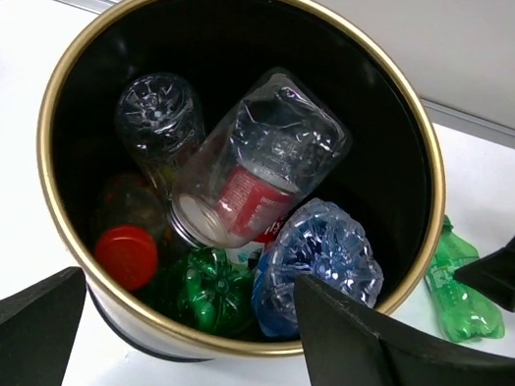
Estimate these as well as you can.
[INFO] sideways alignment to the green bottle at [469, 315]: right by 0.311 meters
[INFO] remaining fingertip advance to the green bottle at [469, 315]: 0.130 meters
